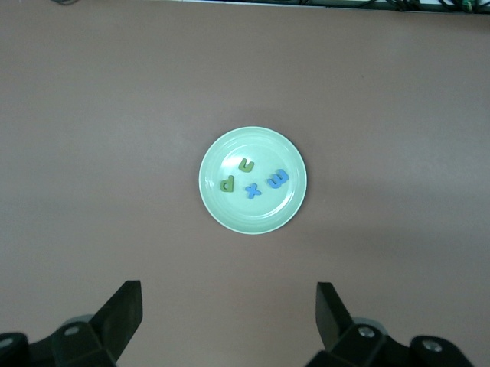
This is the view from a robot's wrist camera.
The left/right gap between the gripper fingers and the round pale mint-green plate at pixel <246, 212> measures 0.7 cm to the right.
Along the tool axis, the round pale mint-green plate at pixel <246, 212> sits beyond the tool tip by 41.3 cm.
